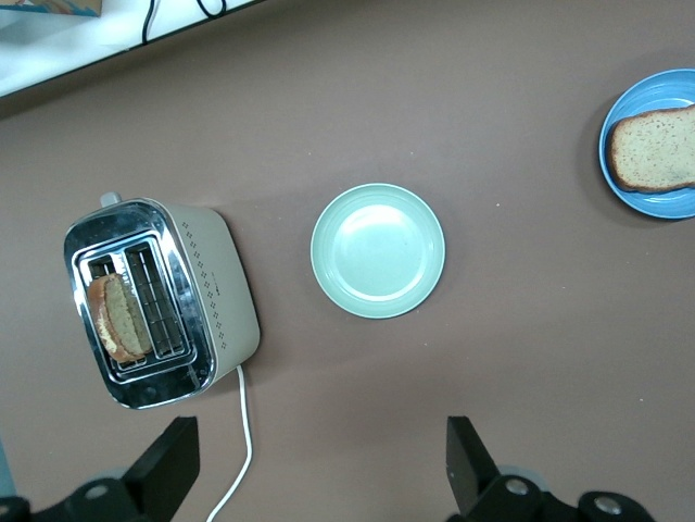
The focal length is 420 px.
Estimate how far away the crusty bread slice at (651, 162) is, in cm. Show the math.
Physical size ≈ 10.9 cm
Opposite edges: (651, 111), (651, 191)
Apparent size = 191 − 111 = 80 px
Distance = focal length × physical size / apparent size = 420 × 10.9 / 80 = 57.2 cm
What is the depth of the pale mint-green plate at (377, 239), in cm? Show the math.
Physical size ≈ 19.9 cm
Opposite edges: (377, 184), (377, 318)
Apparent size = 318 − 184 = 134 px
Distance = focal length × physical size / apparent size = 420 × 19.9 / 134 = 62.4 cm
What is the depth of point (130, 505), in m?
0.098
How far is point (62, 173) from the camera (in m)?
0.699
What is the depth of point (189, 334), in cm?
49.4
